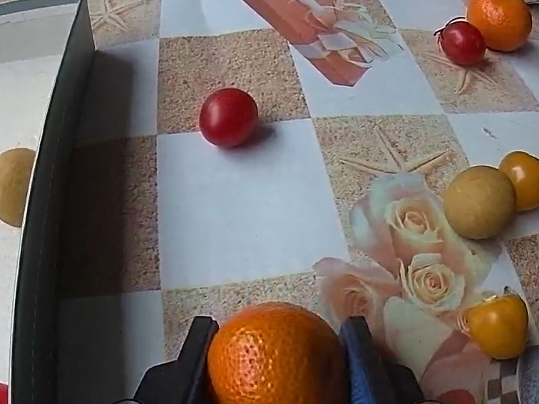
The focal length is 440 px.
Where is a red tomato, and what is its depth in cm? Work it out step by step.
Position in the image: (229, 116)
Edges: (197, 118), (259, 118)
Apparent size = 259 − 197 = 62 px
Actual size ≈ 2.3 cm
Depth = focal length × actual size ÷ apparent size = 440 × 2.3 ÷ 62 = 16.3 cm
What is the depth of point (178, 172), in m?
0.158
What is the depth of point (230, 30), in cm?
20.6
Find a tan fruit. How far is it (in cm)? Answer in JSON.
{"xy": [479, 202], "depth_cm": 13.7}
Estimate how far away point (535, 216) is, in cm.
15.8
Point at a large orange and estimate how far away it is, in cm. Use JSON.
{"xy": [276, 378], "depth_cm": 8.8}
